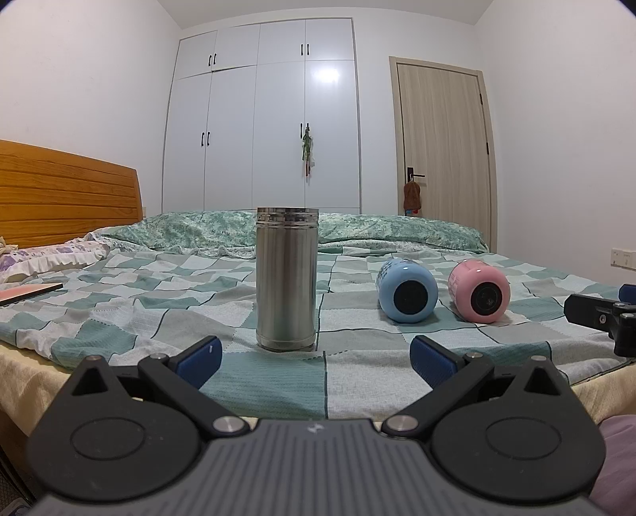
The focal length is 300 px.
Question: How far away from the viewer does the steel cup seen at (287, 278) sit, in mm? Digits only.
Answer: 278

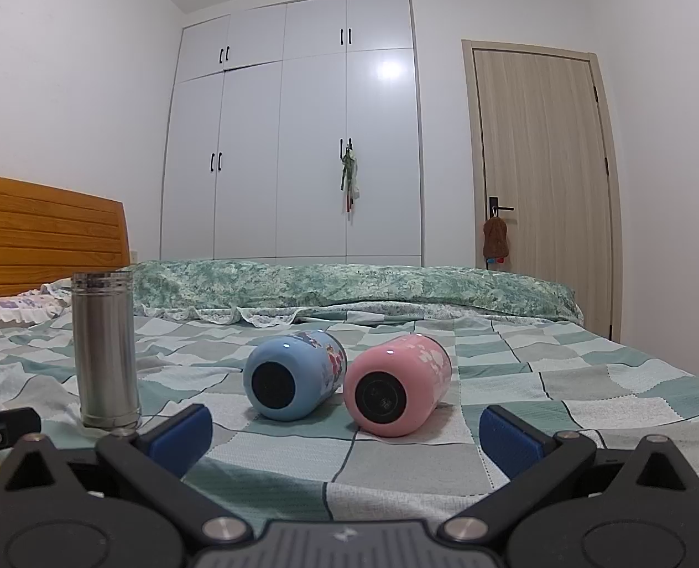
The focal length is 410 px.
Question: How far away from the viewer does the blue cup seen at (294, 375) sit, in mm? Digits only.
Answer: 362

